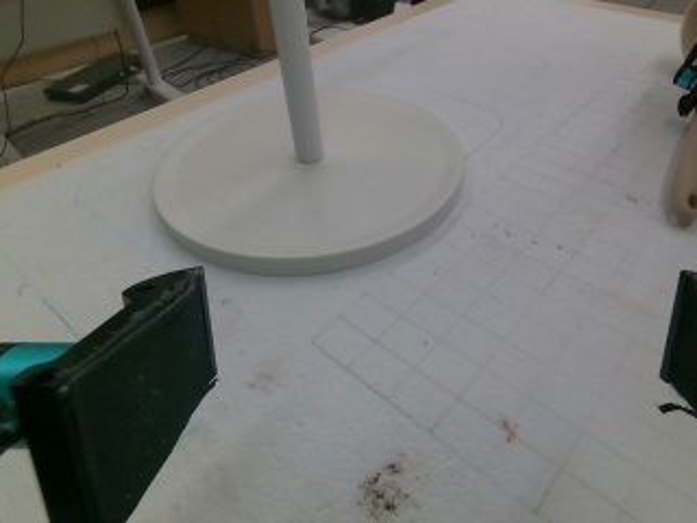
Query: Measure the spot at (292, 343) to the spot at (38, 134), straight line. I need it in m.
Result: 1.94 m
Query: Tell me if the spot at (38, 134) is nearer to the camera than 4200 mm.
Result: yes
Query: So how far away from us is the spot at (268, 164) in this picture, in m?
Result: 0.33 m
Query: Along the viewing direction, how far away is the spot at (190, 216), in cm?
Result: 30 cm
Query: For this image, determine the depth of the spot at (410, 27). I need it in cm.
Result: 59 cm
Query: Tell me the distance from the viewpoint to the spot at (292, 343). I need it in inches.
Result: 9 in
